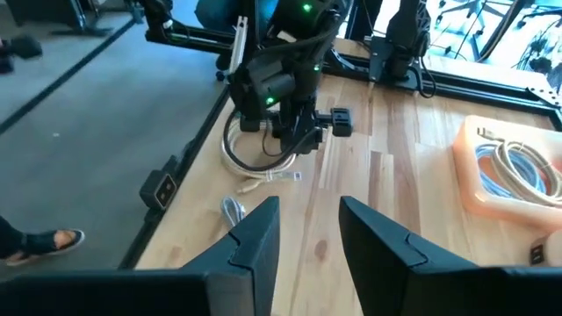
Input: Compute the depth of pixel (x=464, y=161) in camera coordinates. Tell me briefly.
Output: The depth of pixel (x=464, y=161) is 20.3 inches.
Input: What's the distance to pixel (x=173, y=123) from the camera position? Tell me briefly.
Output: Measured from the camera, pixel (x=173, y=123) is 69.3 inches away.
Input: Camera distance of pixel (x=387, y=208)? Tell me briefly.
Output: Pixel (x=387, y=208) has a depth from the camera of 18.9 inches.
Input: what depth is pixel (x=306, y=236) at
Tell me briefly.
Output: Relative to the camera, pixel (x=306, y=236) sits at a depth of 17.3 inches.
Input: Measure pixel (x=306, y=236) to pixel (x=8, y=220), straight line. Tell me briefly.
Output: Pixel (x=306, y=236) and pixel (x=8, y=220) sit about 63.0 inches from each other.
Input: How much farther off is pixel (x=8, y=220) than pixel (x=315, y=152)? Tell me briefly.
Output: Subtracting the depth of pixel (x=315, y=152) from that of pixel (x=8, y=220) gives 30.1 inches.
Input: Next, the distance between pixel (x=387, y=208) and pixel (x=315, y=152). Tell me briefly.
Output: The real-world distance between pixel (x=387, y=208) and pixel (x=315, y=152) is approximately 6.5 inches.
